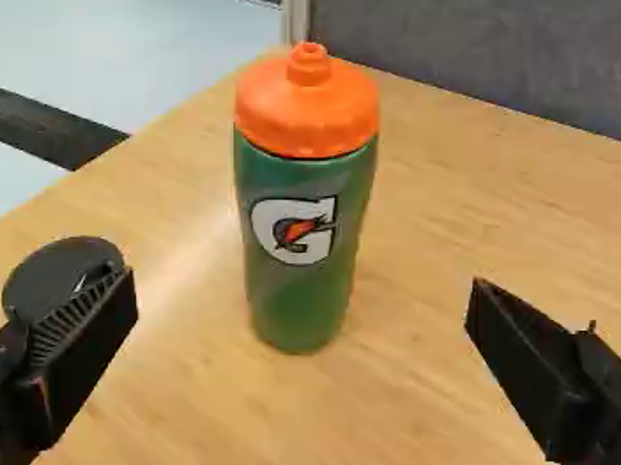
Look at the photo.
distance camera point column 30, row 266
A. 358 mm B. 192 mm
-> A
the camera and the orange lid seen at column 308, row 110 less than 100 mm apart?
A. No B. Yes
-> A
What distance separates the tabletop seen at column 250, row 455 from the camera?
A. 122 mm B. 279 mm C. 423 mm D. 185 mm
-> B
what is distance of point column 441, row 45 to the camera
A. 407 mm B. 285 mm C. 579 mm D. 200 mm
-> C
